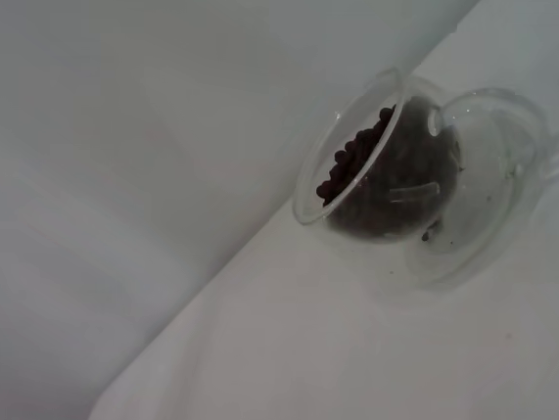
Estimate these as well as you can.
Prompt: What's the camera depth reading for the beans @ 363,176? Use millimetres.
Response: 248 mm.

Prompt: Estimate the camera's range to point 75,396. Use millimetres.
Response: 872 mm.

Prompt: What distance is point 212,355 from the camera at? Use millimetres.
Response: 542 mm.

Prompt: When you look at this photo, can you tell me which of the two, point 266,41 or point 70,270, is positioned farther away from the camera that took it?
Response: Point 70,270.

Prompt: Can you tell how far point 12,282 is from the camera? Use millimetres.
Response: 728 mm.

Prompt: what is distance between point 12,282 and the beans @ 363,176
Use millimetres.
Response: 609 mm.

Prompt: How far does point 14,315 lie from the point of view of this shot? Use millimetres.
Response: 767 mm.

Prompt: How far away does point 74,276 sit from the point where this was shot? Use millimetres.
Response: 713 mm.

